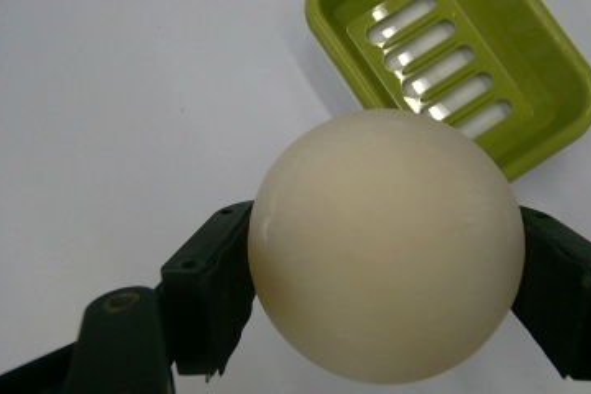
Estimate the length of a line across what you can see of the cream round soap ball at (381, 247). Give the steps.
Actual size ≈ 6.2 cm
Edge pixels: (250, 247), (522, 247)
Apparent size = 522 - 250 = 272 px
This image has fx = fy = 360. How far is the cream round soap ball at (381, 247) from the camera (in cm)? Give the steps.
Distance = focal length * actual size / apparent size = 360 * 6.2 / 272 = 8.2 cm
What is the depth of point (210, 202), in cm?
19.2
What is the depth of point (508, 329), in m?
0.181
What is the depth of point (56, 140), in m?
0.200
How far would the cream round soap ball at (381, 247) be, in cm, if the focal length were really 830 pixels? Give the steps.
Distance = focal length * actual size / apparent size = 830 * 6.2 / 272 = 18.9 cm
